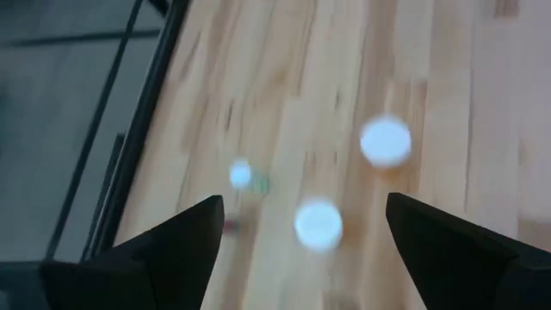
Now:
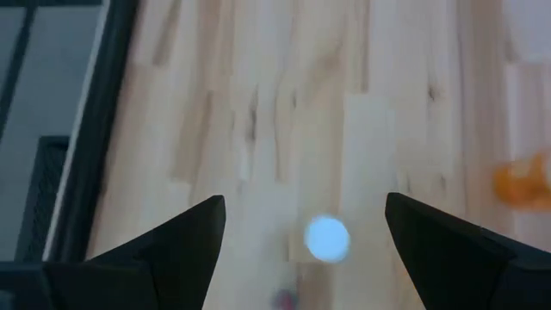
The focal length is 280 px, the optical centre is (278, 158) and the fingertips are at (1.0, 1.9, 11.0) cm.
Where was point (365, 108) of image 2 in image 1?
[296, 109]
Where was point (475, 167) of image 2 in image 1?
[358, 145]
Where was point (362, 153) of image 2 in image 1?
[290, 137]
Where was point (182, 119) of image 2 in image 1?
[189, 115]
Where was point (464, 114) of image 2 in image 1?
[356, 112]
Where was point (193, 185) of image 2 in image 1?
[190, 157]
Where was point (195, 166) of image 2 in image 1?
[194, 144]
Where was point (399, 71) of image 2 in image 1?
[320, 85]
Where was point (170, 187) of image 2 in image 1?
[178, 157]
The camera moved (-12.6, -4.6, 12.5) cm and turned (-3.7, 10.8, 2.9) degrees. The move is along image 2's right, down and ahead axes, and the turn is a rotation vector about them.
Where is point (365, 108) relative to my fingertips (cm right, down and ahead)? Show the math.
In image 1: (296, 109)
Lens distortion: small
Corrected for the turn = (296, 109) rotated by (3.7, -10.8, -2.9) degrees = (240, 90)
Disparity in x = 240 - 365 = -125 px
Pixels from centre = 240 - 278 = -38 px
Depth = (focal length * move right - pixels from centre * move ahead) / disparity = (280 * (-12.6) - (-38) * 12.5) / (-125) = (-3528 - (-475)) / (-125) = -3053 / (-125) = 24.4 cm
Right of the camera = (x - centre x) * depth / focal length = (365 - 278) * 24.4 / 280 = 7.6 cm
Down from the camera = (y - centre y) * depth / focal length = (108 - 158) * 24.4 / 280 = -4.4 cm
From the fingertips = (right, down, depth) - fingertips = (7.6, -4.4, 24.4) - (1.0, 1.9, 11.0) = (6.6, -6.3, 13.4) cm
Between the fingers? no
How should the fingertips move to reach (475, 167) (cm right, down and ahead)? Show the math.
In image 1: (358, 145)
Lens distortion: small
Corrected for the turn = (358, 145) rotated by (3.7, -10.8, -2.9) degrees = (302, 125)
Disparity in x = 302 - 475 = -173 px
Pixels from centre = 302 - 278 = 24 px
Depth = (focal length * move right - pixels from centre * move ahead) / disparity = (280 * (-12.6) - 24 * 12.5) / (-173) = (-3528 - 300) / (-173) = -3828 / (-173) = 22.1 cm
Right of the camera: about 15.8 cm
Down from the camera: about 0.8 cm
From the fingertips = (right, down, depth) - fingertips = (15.8, 0.8, 22.1) - (1.0, 1.9, 11.0) = (14.8, -1.1, 11.1) cm
Between the fingers? no
